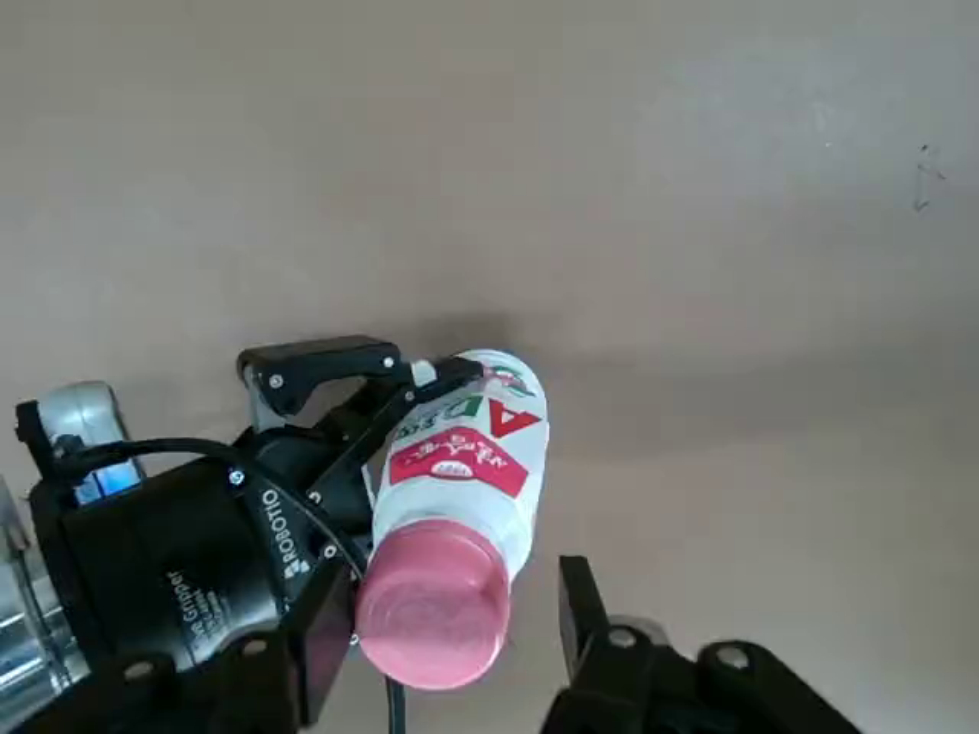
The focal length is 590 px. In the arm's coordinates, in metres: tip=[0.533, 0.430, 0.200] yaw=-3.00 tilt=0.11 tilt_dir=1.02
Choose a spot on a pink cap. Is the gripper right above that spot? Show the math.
Pink cap: pixel (432, 601)
Spot straight below the gripper: (459, 577)
Error right in the picture ≈ -0.005 m
Error up in the picture ≈ -0.002 m
Picture right, in the arm's axes = (cos(yaw), sin(yaw)) = (cos(-3.00), sin(-3.00)) = (-0.990, -0.141)
Picture up, in the arm's axes = (-sin(yaw), cos(yaw)) = (0.141, -0.990)
Move = error right · picture right + error up · picture up = -0.005 · (-0.990, -0.141) + (-0.002) · (0.141, -0.990) = (0.005, 0.003) m
Goal = tip + move = (0.533, 0.430) + (0.005, 0.003) = (0.538, 0.433) m
Distance to move = √(0.005² + 0.003²) = 0.006 m
Lined up (within 0.02 m)? 0.006 < 0.02, so yes
